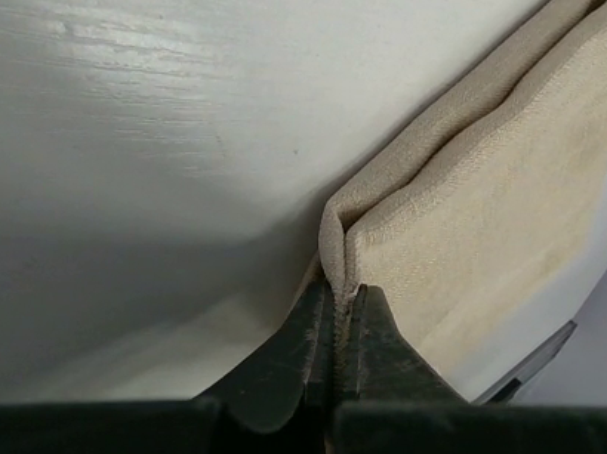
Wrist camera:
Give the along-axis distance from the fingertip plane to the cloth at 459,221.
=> Around 0.055 metres
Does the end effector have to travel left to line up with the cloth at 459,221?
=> No
